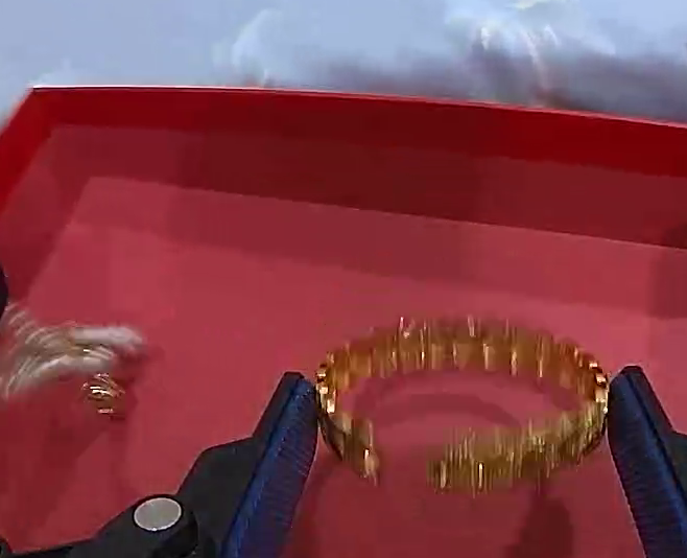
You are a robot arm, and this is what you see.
The scene depth at the spot at pixel (531, 91) is 172 mm.
The scene depth at the spot at pixel (654, 536) is 83 mm.
The scene depth at the spot at pixel (26, 20) is 263 mm.
The scene depth at the spot at pixel (148, 9) is 234 mm.
The scene depth at the spot at pixel (53, 9) is 260 mm.
The scene depth at the spot at pixel (14, 138) is 205 mm.
